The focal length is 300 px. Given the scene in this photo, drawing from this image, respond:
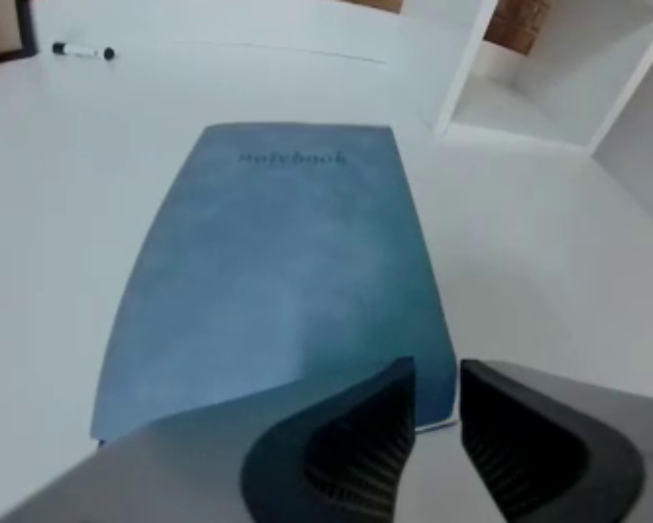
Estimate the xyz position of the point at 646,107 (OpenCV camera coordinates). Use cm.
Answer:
(69.4, -34.2, 34.8)

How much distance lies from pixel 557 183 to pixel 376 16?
36.8cm

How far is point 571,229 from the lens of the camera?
219 millimetres

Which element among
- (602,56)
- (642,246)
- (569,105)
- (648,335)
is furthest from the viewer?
(569,105)

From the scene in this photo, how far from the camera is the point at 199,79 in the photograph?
30.3cm

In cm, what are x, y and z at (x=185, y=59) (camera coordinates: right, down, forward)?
(-19.5, -23.8, 33.6)

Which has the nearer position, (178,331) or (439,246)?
(178,331)

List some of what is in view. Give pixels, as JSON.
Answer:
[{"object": "notebook", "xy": [272, 270]}]

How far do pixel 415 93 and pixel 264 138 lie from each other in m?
0.22

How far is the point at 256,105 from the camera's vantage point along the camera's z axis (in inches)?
10.92

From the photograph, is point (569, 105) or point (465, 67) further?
point (569, 105)

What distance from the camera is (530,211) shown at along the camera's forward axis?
22.8cm

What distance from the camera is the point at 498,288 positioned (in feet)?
0.58

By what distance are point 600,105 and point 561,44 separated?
0.15 metres

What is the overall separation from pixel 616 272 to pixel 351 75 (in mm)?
399

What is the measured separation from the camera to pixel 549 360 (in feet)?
0.48

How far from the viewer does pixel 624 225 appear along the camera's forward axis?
233mm

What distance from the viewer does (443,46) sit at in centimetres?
24.8
